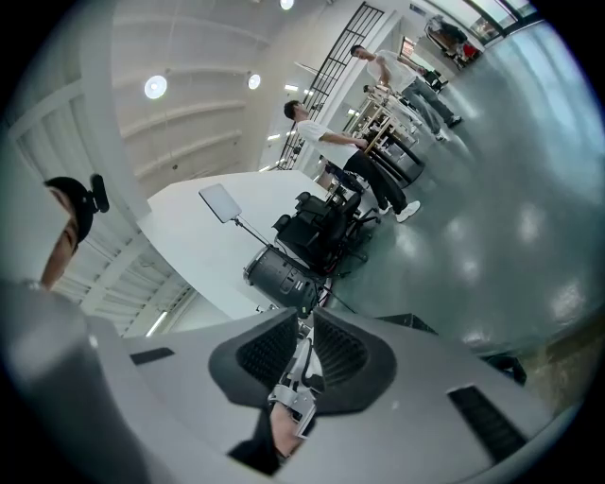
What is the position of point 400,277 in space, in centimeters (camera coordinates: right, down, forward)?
(77.7, 31.4, 98.6)

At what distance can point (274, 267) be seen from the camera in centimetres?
175.0

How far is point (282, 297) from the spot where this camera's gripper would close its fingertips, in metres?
1.683

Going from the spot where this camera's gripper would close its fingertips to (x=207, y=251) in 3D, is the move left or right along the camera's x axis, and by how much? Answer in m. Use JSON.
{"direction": "left", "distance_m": 1.426}

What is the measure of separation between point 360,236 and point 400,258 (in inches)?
40.02

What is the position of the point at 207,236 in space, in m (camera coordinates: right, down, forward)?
(-1.534, -0.020, 2.051)

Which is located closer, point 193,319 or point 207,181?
point 207,181

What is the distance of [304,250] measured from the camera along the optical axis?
2.177 meters

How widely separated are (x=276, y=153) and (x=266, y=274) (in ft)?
26.371

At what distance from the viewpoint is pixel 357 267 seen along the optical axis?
1.634 meters

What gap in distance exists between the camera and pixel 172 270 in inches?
102.51

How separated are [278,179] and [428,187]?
11.363 ft

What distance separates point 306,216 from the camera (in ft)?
8.042

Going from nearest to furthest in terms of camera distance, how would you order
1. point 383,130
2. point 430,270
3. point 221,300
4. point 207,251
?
1. point 430,270
2. point 221,300
3. point 383,130
4. point 207,251

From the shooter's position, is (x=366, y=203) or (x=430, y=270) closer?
(x=430, y=270)

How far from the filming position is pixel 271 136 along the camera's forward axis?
644.4 centimetres

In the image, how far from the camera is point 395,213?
1.583m

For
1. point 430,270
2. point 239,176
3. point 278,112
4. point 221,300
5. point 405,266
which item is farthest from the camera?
point 278,112

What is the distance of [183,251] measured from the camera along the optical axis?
1.298 meters

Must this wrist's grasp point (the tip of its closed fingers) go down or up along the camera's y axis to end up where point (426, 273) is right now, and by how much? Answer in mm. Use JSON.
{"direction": "down", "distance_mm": 191}

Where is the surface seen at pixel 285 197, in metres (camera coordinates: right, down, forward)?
(-0.408, -1.000, 3.384)

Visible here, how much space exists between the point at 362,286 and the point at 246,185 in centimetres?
318.6

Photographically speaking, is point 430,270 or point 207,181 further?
point 207,181

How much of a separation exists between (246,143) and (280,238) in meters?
7.154

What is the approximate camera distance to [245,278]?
168.3 centimetres

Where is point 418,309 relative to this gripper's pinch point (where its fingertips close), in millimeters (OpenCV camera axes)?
(721, 390, 577)

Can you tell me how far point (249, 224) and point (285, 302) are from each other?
1.543 meters
